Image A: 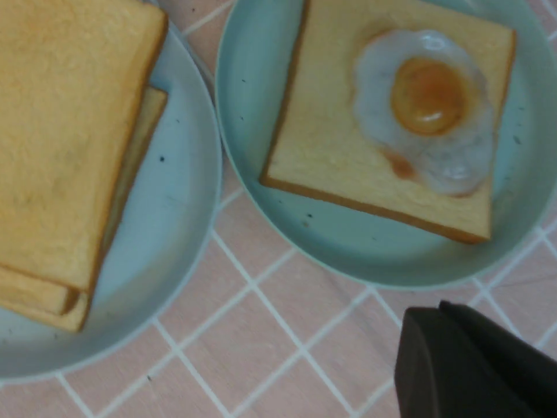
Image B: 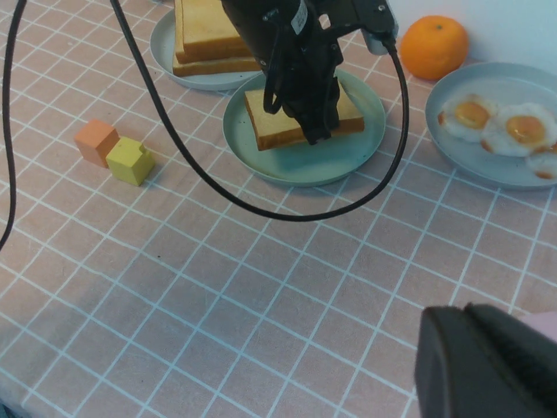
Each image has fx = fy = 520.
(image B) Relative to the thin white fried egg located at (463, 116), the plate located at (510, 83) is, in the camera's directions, 7 centimetres right, 5 centimetres up and 3 centimetres forward.
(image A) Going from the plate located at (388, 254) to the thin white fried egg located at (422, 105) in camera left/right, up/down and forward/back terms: 1 centimetre right, 8 centimetres up and 2 centimetres back.
